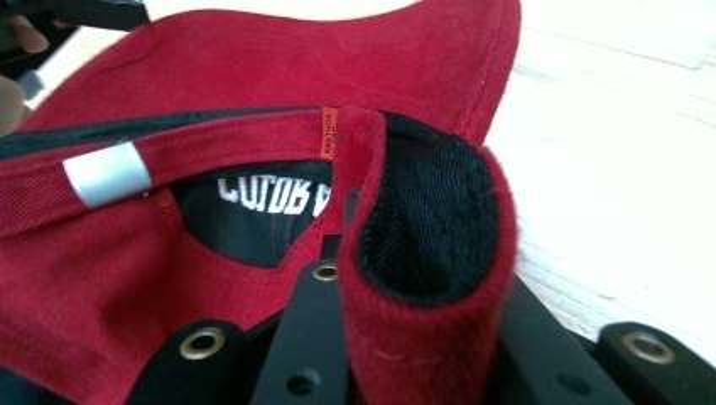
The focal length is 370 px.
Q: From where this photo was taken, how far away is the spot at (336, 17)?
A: 10.5 inches.
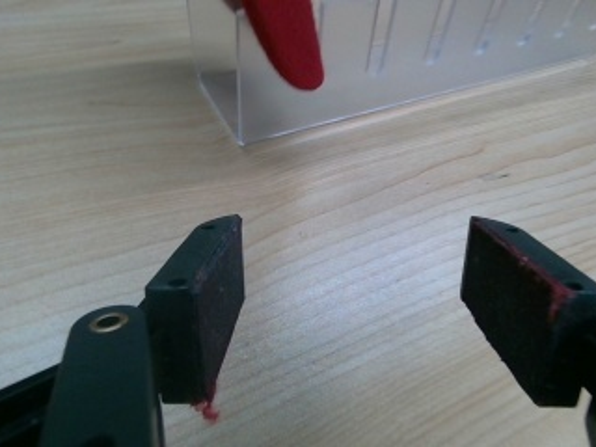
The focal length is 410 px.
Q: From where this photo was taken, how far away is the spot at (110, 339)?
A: 2.5 inches.
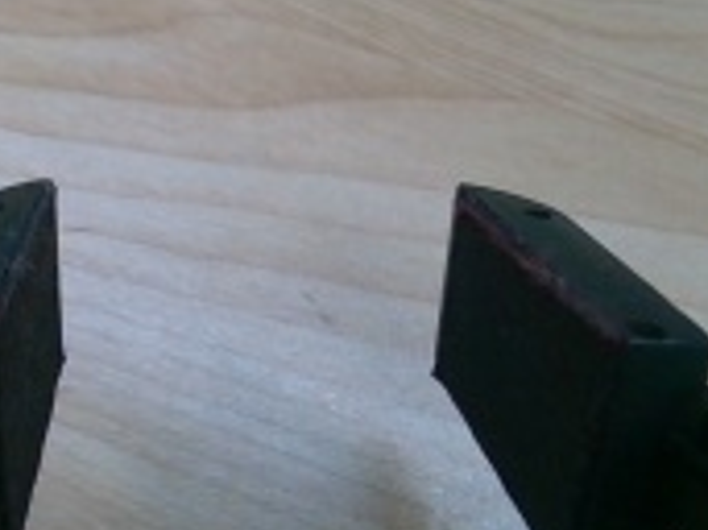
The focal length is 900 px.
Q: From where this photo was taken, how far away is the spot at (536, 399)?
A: 3.5 inches.
